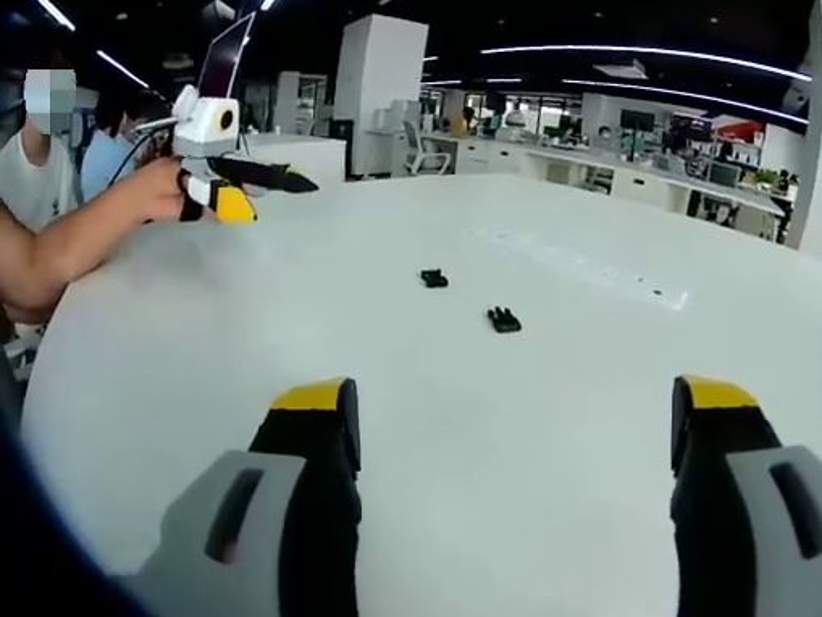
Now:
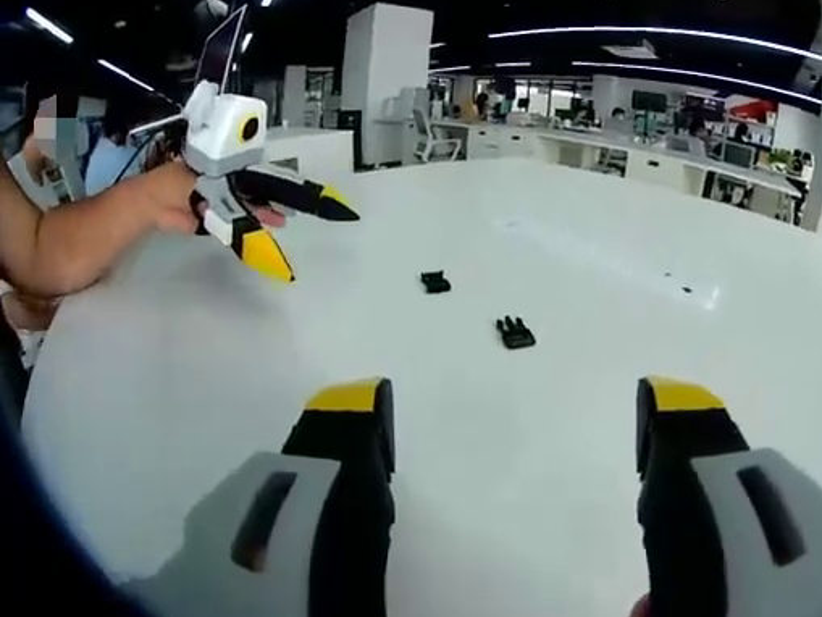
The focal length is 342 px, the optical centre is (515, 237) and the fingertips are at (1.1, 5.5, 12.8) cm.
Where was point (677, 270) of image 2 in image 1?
[657, 280]
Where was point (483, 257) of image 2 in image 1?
[476, 262]
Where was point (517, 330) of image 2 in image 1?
[506, 319]
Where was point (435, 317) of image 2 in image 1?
[431, 311]
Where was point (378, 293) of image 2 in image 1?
[376, 289]
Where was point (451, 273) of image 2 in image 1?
[447, 272]
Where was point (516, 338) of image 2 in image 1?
[505, 325]
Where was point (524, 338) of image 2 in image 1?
[512, 325]
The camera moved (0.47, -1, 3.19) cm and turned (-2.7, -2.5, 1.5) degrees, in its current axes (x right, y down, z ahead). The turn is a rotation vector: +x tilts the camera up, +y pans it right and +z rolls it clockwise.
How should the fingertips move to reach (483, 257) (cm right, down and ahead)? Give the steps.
Same point in image 1: (476, 262)
Lens distortion: too large to triangulate
Estimated depth ≈ 34.0 cm
Right of the camera = (x - centre x) × depth / focal length = (483 - 515) × 34.0 / 342 = -3.2 cm
Down from the camera = (y - centre y) × depth / focal length = (257 - 237) × 34.0 / 342 = 2.0 cm
From the fingertips = (right, down, depth) - fingertips = (-3.2, 2.0, 34.0) - (1.1, 5.5, 12.8) = (-4.3, -3.5, 21.2) cm
Between the fingers? no
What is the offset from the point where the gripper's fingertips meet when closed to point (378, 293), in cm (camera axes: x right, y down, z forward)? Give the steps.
Same point in image 1: (376, 289)
Lens distortion: small
Corrected for the turn = (376, 289) rotated by (2.7, 2.5, -1.5) degrees = (395, 275)
Parallax in y = 275 - 293 = -18 px
Pixels from centre = 275 - 237 = 38 px
Depth = (focal length × move down - pixels from centre × move ahead) / parallax = (342 × (-1) - 38 × 3.19) / (-18) = (-342 - 121.22) / (-18) = -463.22 / (-18) = 25.7 cm
Right of the camera ≈ -11.0 cm
Down from the camera ≈ 4.5 cm
From the fingertips = (right, down, depth) - fingertips = (-11.0, 4.5, 25.7) - (1.1, 5.5, 12.8) = (-12.1, -1.0, 12.9) cm
Between the fingers? no
